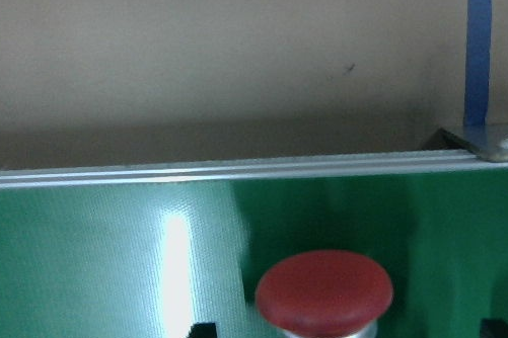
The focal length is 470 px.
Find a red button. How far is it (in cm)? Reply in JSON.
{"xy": [319, 294], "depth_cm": 13.3}
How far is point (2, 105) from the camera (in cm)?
23.0
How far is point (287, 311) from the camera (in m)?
0.130
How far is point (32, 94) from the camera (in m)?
0.227
